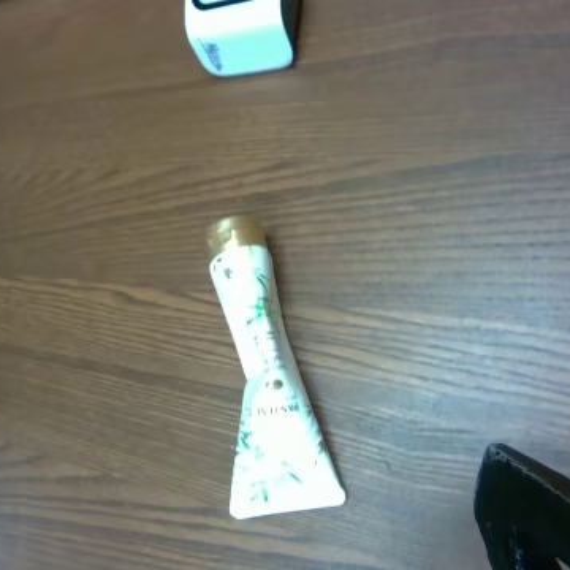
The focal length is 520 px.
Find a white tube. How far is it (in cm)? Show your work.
Position in the image: (284, 472)
Edge pixels: (248, 217), (288, 510)
Apparent size = sqrt((288 - 248)^2 + (510 - 217)^2) = 296 px
Real size ≈ 21.0 cm
Depth = focal length * real size / apparent size = 520 * 21.0 / 296 = 36.9 cm
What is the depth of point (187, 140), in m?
0.490
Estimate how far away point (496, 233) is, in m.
0.349
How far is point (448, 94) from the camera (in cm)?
38.9
